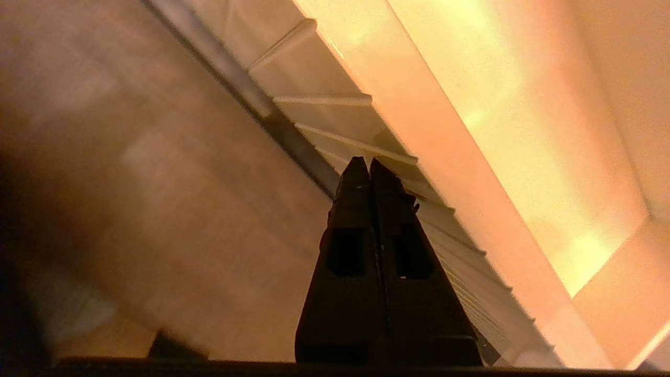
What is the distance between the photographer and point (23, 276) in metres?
0.411

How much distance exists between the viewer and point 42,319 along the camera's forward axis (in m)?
0.423

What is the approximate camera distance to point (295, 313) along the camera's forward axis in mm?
600

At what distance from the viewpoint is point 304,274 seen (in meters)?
0.602

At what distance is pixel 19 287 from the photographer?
410 millimetres
